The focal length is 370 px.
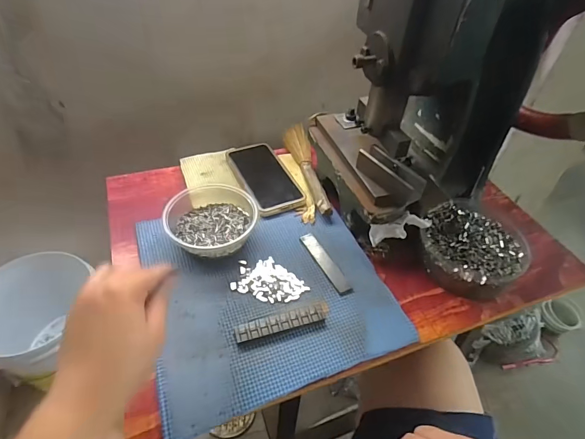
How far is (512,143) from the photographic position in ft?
2.974

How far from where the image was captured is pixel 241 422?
3.411ft

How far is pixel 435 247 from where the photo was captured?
477 millimetres

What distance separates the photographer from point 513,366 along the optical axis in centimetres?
122.3

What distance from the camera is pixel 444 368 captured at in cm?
49.9

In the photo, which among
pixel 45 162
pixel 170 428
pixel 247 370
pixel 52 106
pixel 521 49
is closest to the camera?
pixel 170 428

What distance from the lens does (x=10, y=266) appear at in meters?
0.890

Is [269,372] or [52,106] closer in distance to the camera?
[269,372]

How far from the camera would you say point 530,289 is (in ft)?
1.578

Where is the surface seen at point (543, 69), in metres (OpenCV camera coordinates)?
(0.467, -0.280, 0.690)

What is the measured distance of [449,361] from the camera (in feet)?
1.659

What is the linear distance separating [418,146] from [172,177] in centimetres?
38.4

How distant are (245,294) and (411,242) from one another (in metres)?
0.232

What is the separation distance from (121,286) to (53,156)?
620 mm

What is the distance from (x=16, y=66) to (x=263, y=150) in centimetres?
43.8

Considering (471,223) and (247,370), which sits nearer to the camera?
(247,370)

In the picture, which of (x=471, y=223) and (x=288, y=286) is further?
(x=471, y=223)

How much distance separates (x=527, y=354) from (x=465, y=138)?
0.992m

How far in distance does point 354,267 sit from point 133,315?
28.2cm

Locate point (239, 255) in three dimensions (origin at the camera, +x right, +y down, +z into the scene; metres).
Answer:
(-0.068, 0.046, 0.478)

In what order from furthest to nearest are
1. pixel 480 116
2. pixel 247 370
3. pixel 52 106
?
pixel 52 106 → pixel 480 116 → pixel 247 370

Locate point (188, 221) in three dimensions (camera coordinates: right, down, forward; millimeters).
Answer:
(-136, 3, 492)

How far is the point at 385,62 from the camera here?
407mm
